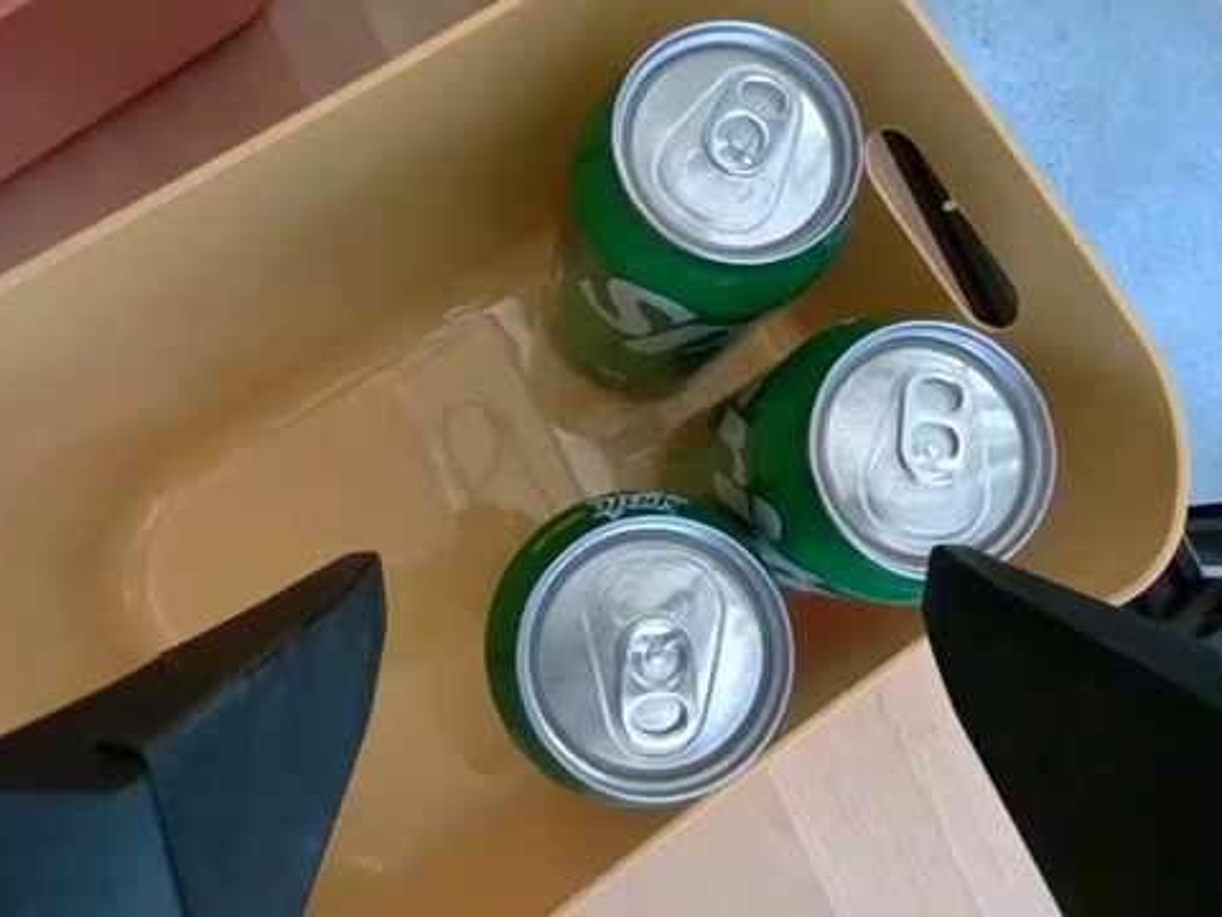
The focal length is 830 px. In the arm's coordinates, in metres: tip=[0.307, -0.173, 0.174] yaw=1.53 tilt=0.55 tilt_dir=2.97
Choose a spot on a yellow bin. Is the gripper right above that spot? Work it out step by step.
Yellow bin: at (75, 436)
Spot straight below the gripper: (620, 603)
Gap right in the picture: about -0.138 m
Gap up in the picture: about 0.043 m
Picture right, in the arm's axes = (cos(yaw), sin(yaw)) = (cos(1.53), sin(1.53)) = (0.041, 0.999)
Picture up, in the arm's axes = (-sin(yaw), cos(yaw)) = (-0.999, 0.041)
Move = gap right * picture right + gap up * picture up = -0.138 * (0.041, 0.999) + 0.043 * (-0.999, 0.041) = (-0.049, -0.136) m
Goal = tip + move = (0.307, -0.173) + (-0.049, -0.136) = (0.258, -0.309) m
Length of the move = sqrt((-0.049)^2 + (-0.136)^2) = 0.145 m
Lined up (within 0.02 m)? 0.145 >= 0.02, so no
